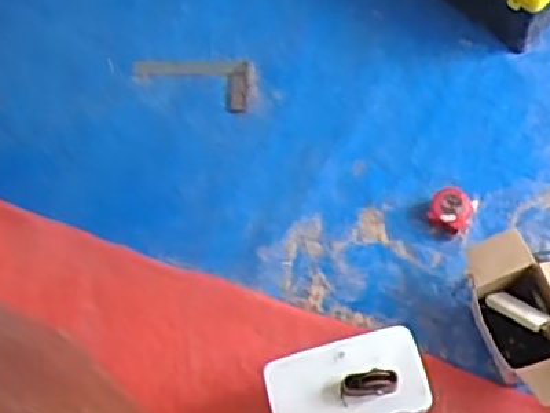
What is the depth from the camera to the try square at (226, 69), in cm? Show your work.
Opposite edges: (133, 73), (255, 73)
Actual span parallel to the image plane ≈ 21.1 cm
Apparent span = 255 − 133 = 122 px
Focal length ≈ 850 px
Distance = focal length × actual span / apparent span = 850 × 21.1 / 122 = 147.0 cm
